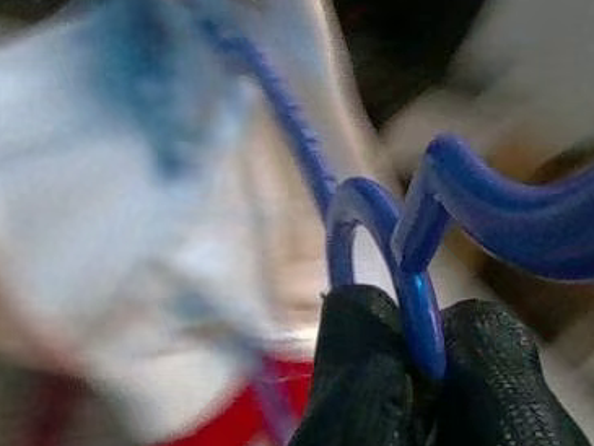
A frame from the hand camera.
The estimated depth of the spot at x=350, y=399 from the camera is 2.6 in.
The spot at x=350, y=397 has a depth from the camera of 2.6 in.
As for the spot at x=425, y=324 and the spot at x=560, y=254, the farther away is the spot at x=425, y=324.
Seen from the camera, the spot at x=560, y=425 lies at a depth of 2.5 in.
The spot at x=449, y=380 lies at roughly 2.9 in from the camera.
From the viewpoint of this photo, the spot at x=555, y=435 is 2.4 in away.
